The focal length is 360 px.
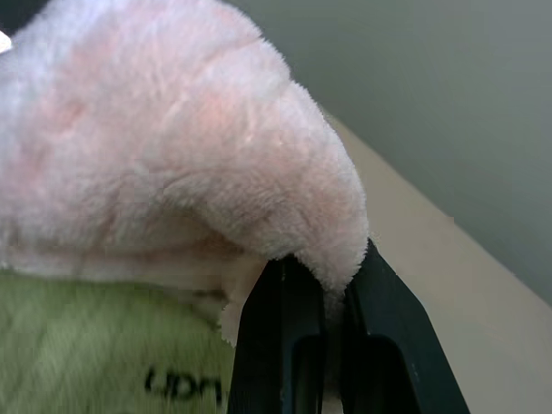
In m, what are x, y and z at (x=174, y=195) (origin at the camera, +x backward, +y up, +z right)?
(-0.062, 0.002, -0.017)

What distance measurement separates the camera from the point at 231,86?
6.1 centimetres

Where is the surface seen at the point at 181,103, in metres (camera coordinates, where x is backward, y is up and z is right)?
(-0.060, 0.018, -0.016)

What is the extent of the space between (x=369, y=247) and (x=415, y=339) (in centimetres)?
1.9

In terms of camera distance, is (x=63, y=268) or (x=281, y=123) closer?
(x=281, y=123)

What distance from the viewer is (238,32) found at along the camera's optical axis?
0.069 metres

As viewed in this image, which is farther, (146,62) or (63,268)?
(63,268)

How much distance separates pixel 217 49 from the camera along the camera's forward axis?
0.064 m

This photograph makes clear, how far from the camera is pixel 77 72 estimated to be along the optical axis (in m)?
0.064

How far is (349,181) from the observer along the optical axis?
2.58 inches

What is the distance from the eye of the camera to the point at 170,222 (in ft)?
0.231

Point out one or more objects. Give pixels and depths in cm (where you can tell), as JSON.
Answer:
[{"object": "green towel", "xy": [71, 349]}, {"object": "fluffy towel", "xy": [171, 139], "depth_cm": 6.0}]

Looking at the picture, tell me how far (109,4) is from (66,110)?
0.022 metres

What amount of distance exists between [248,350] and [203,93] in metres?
0.045

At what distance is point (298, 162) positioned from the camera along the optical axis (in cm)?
6.2

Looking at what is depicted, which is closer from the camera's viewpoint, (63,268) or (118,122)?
(118,122)

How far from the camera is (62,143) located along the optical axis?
0.063 m
